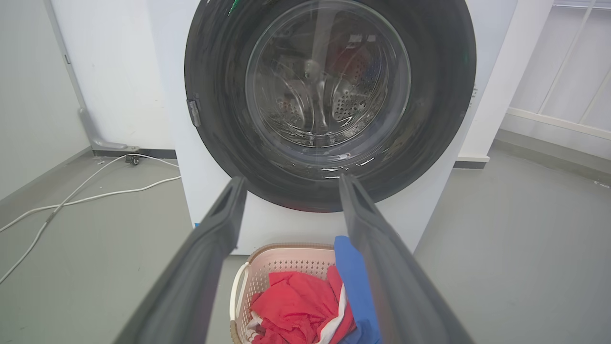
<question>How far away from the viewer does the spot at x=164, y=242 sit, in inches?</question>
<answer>28.1 in</answer>
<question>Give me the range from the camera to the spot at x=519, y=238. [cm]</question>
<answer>80.1 cm</answer>
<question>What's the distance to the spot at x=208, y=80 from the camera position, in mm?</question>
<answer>392 mm</answer>
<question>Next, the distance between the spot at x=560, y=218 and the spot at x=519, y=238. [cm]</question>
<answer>29.3 cm</answer>
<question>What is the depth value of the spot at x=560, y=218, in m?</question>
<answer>0.892 m</answer>
